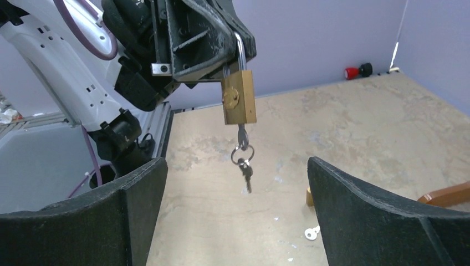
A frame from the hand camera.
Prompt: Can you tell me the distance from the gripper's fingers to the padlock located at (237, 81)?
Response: 4.8 cm

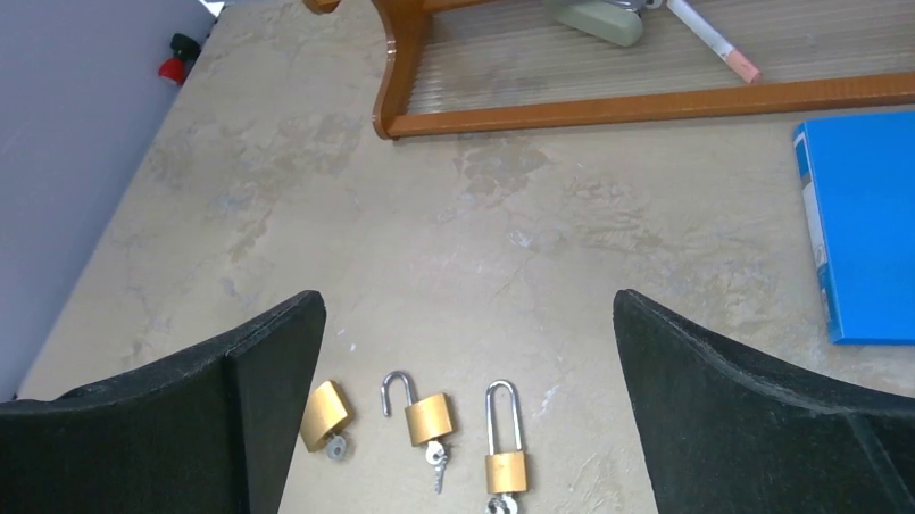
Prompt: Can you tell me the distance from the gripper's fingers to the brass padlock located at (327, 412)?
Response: 32.7 cm

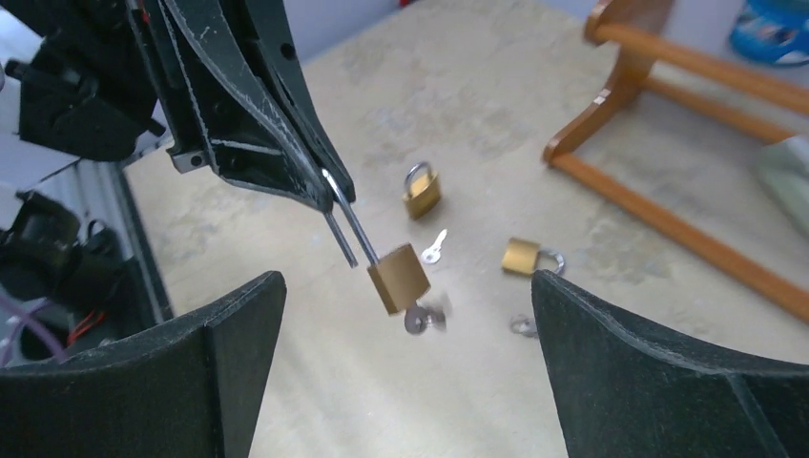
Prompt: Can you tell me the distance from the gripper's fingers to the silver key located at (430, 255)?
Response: 30.7 cm

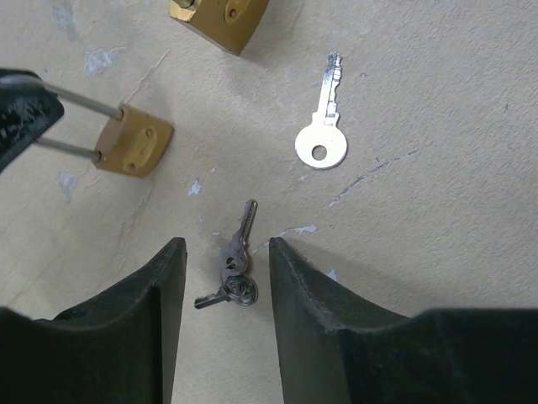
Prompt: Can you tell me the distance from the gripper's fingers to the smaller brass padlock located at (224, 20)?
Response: 8.5 cm

